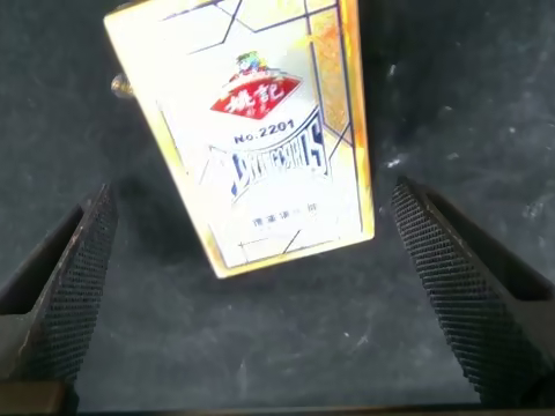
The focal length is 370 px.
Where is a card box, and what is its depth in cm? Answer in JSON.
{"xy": [249, 127], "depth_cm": 10.9}
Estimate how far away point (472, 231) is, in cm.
9.4
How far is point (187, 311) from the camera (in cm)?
17.5
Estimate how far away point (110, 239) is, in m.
0.120
